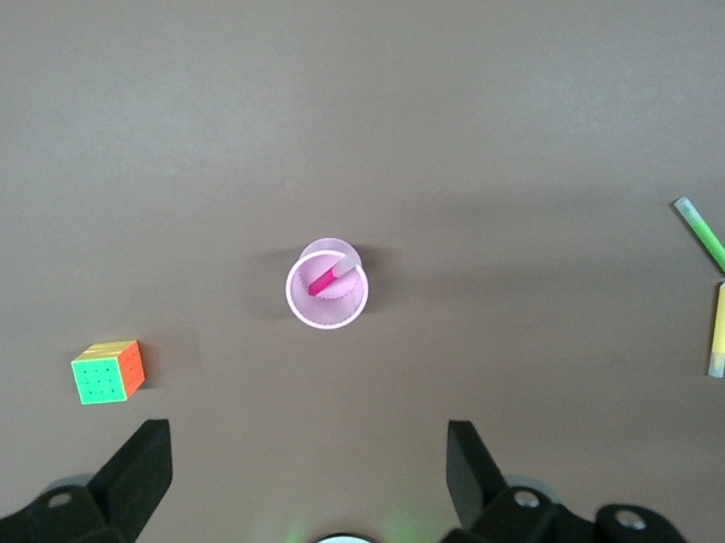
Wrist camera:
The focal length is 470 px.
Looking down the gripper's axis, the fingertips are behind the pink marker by 34.9 centimeters.
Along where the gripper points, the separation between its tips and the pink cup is 41.7 centimeters.
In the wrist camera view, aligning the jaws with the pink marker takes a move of 2.0 centimeters right and 4.1 centimeters up.
